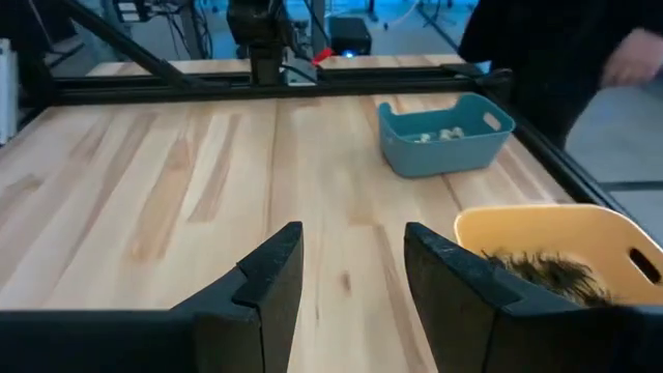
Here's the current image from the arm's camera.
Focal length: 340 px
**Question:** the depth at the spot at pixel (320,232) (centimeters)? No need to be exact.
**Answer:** 35 centimeters

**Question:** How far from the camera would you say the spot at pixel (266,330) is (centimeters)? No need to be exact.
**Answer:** 6 centimeters

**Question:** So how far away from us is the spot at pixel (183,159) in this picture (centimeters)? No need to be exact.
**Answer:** 45 centimeters

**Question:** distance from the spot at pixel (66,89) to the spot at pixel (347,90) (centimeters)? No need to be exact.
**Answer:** 48 centimeters

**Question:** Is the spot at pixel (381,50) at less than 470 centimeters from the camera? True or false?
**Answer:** True

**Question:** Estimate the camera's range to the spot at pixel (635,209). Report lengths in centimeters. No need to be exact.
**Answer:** 155 centimeters

